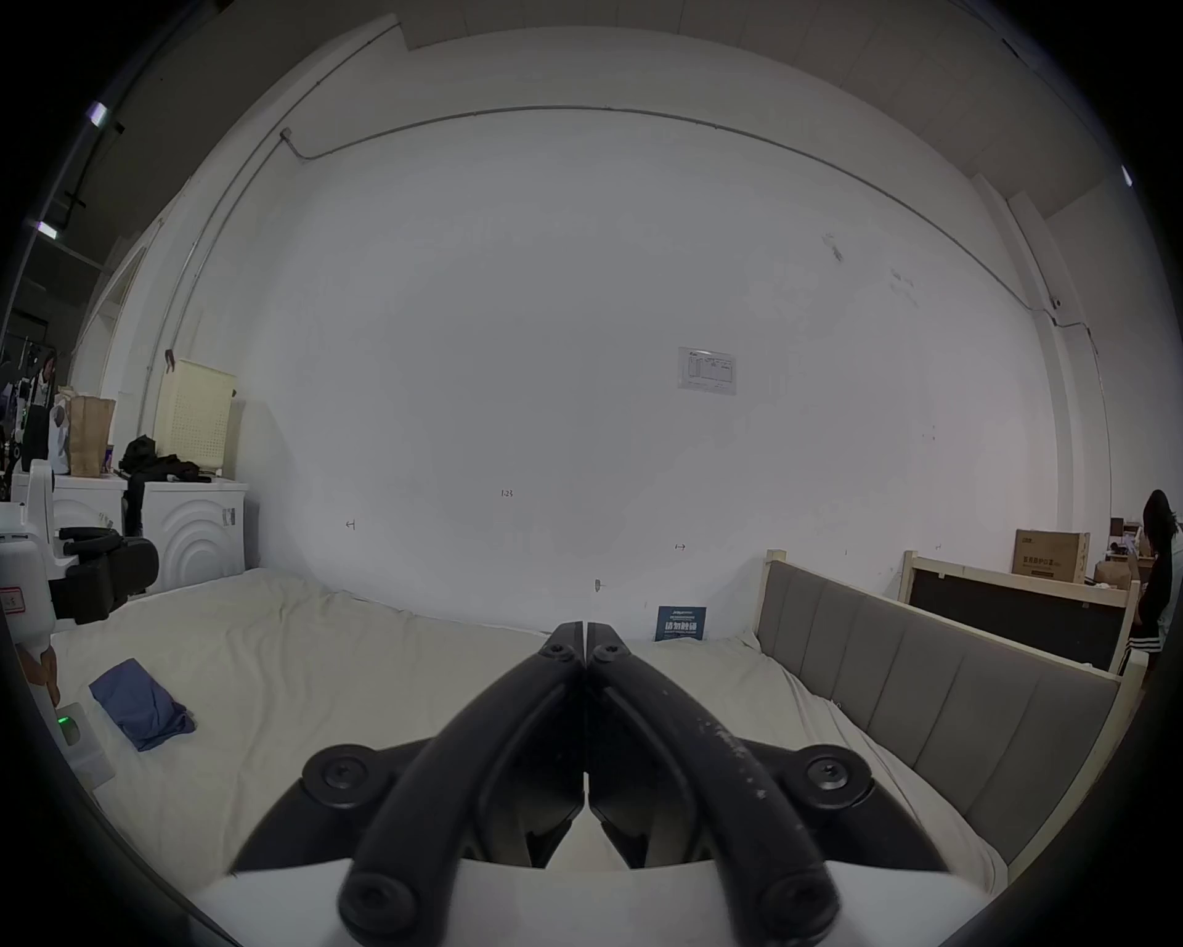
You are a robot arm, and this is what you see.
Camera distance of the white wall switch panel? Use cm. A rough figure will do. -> 121 centimetres.
